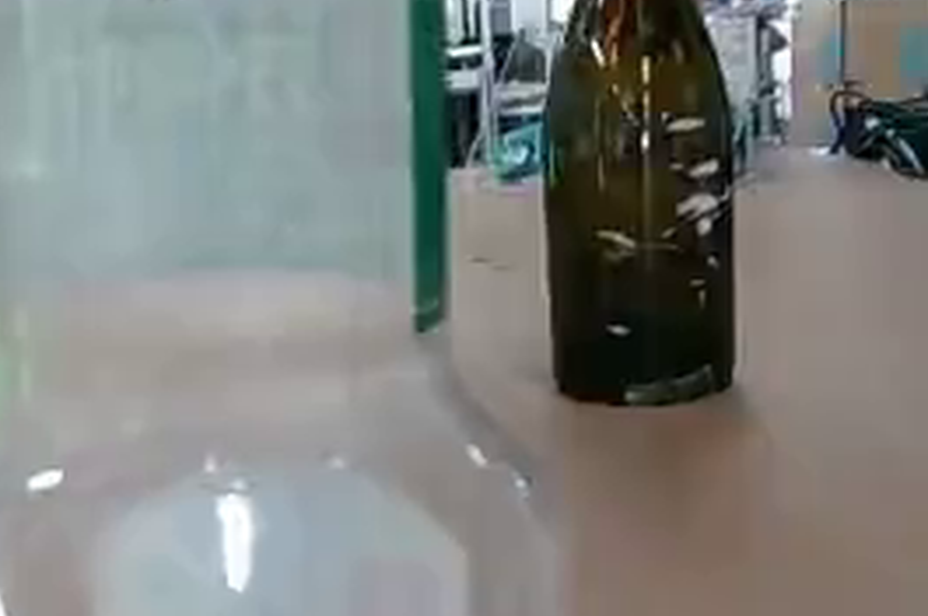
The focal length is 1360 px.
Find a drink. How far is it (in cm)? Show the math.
Location: (639, 194)
Endpoints: (562, 52), (712, 52)
Apparent size = 712 − 562 = 150 px
Real size ≈ 6.6 cm
Distance = focal length × real size / apparent size = 1360 × 6.6 / 150 = 59.8 cm
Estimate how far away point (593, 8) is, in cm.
60.1
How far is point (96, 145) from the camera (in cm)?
10.3
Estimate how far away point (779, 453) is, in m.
0.537
